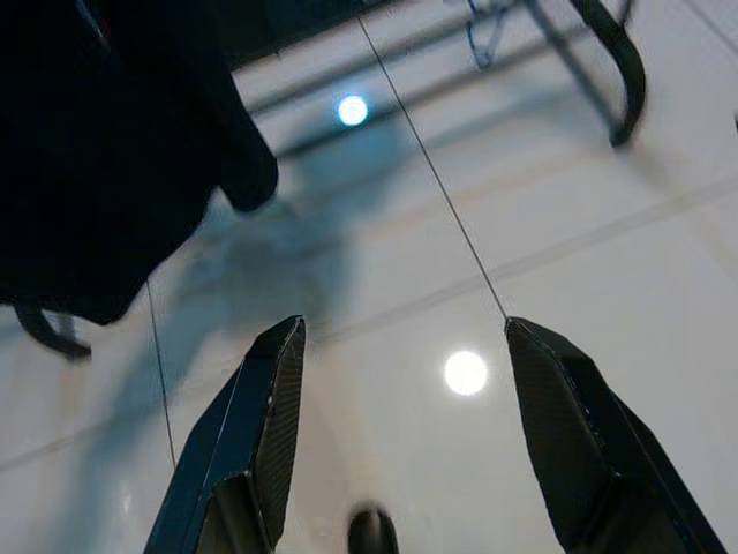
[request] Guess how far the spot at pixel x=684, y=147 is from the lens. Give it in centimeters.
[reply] Roughly 79.0 cm from the viewpoint.
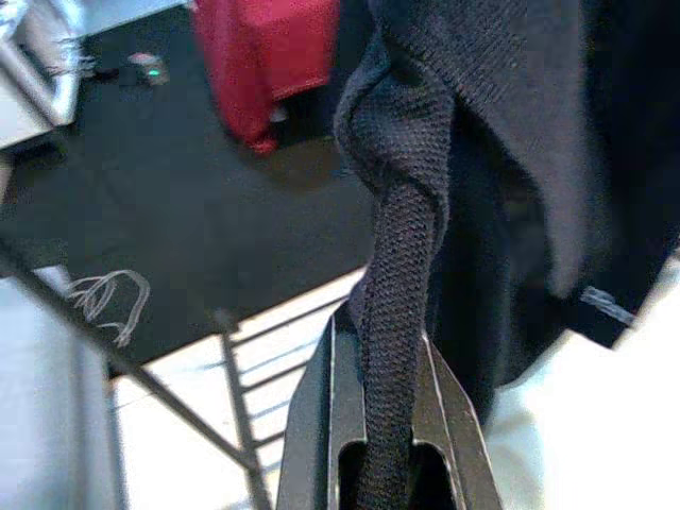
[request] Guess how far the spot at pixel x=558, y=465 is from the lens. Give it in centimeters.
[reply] Roughly 71.3 cm from the viewpoint.
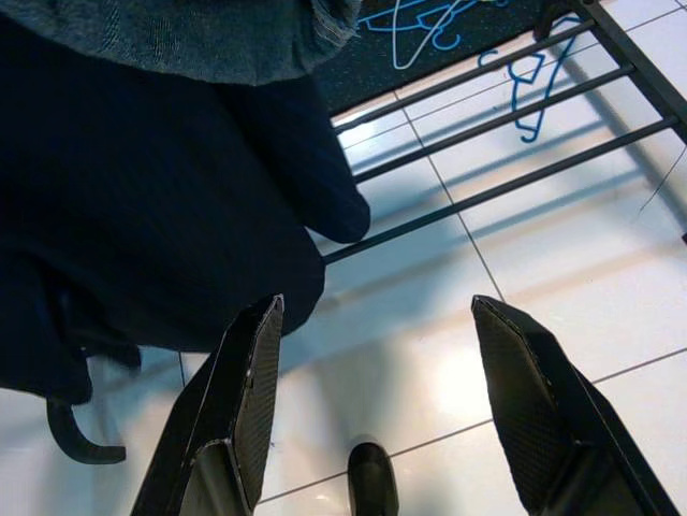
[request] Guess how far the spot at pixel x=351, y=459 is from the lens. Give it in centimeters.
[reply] Roughly 66.9 cm from the viewpoint.
